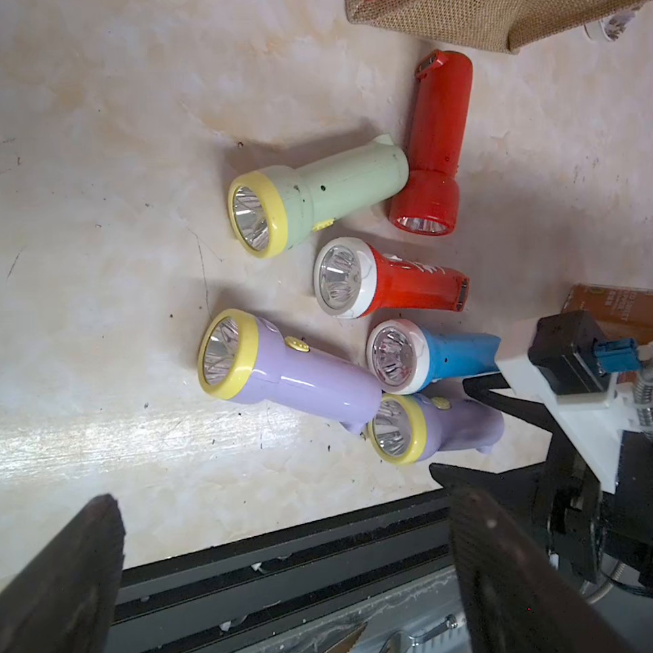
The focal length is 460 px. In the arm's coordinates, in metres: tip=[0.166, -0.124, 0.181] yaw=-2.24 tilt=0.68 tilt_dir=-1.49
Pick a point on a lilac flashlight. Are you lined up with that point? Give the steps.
Lilac flashlight: pixel (256, 364)
Spot straight below the gripper: (118, 364)
Offset right in the picture ~ 0.059 m
Offset up in the picture ~ 0.001 m
Picture right, in the arm's axes = (cos(yaw), sin(yaw)) = (cos(-2.24), sin(-2.24)) = (-0.620, -0.784)
Picture up, in the arm's axes = (-sin(yaw), cos(yaw)) = (0.784, -0.620)
Move = offset right * picture right + offset up * picture up = 0.059 * (-0.620, -0.784) + 0.001 * (0.784, -0.620) = (-0.036, -0.047) m
Goal = tip + move = (0.166, -0.124) + (-0.036, -0.047) = (0.130, -0.171) m
Distance to move = sqrt((-0.036)**2 + (-0.047)**2) = 0.059 m
Lined up (within 0.02 m)? 0.059 >= 0.02, so no
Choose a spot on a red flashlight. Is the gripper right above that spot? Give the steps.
Red flashlight: pixel (423, 206)
Spot straight below the gripper: (118, 364)
Offset right in the picture ~ 0.190 m
Offset up in the picture ~ 0.084 m
Picture right, in the arm's axes = (cos(yaw), sin(yaw)) = (cos(-2.24), sin(-2.24)) = (-0.620, -0.784)
Picture up, in the arm's axes = (-sin(yaw), cos(yaw)) = (0.784, -0.620)
Move = offset right * picture right + offset up * picture up = 0.190 * (-0.620, -0.784) + 0.084 * (0.784, -0.620) = (-0.052, -0.201) m
Goal = tip + move = (0.166, -0.124) + (-0.052, -0.201) = (0.114, -0.325) m
Distance to move = sqrt((-0.052)**2 + (-0.201)**2) = 0.208 m
Lined up (within 0.02 m)? 0.208 >= 0.02, so no
